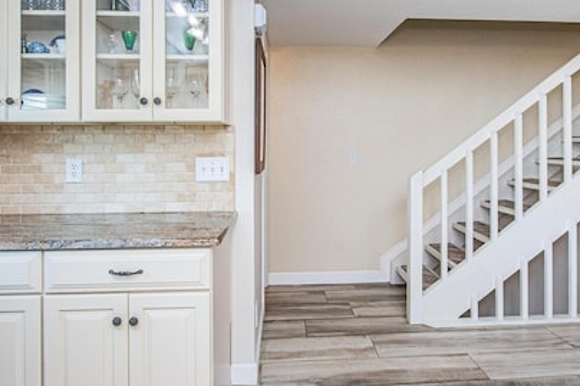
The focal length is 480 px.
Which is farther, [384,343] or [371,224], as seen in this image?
[371,224]

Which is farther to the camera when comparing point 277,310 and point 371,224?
point 371,224

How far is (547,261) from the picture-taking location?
10.4ft

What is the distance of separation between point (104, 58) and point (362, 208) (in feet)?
8.66

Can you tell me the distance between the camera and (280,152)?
4156 millimetres

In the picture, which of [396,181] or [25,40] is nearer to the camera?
[25,40]

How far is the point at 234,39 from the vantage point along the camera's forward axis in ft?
7.84

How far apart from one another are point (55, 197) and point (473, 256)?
8.46 ft

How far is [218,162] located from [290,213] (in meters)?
1.88

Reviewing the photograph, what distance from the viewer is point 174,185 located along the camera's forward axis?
94.3 inches

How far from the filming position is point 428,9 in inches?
112

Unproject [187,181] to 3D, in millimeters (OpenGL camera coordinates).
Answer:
(-497, 60, -2397)

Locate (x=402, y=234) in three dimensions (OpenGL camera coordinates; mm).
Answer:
(1003, -365, -4223)

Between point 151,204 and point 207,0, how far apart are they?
39.2 inches

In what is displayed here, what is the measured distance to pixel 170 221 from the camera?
6.99 feet

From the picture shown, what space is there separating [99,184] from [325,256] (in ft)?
7.49

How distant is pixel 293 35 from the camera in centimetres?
360

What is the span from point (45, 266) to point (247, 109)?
1.13m

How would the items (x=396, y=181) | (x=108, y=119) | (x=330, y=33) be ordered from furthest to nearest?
1. (x=396, y=181)
2. (x=330, y=33)
3. (x=108, y=119)

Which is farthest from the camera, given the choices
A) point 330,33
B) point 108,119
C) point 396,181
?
point 396,181

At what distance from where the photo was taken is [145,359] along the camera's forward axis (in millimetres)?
1798

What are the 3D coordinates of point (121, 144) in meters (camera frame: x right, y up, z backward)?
(-0.82, 0.24, -2.40)

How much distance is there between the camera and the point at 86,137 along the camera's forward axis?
7.86 ft
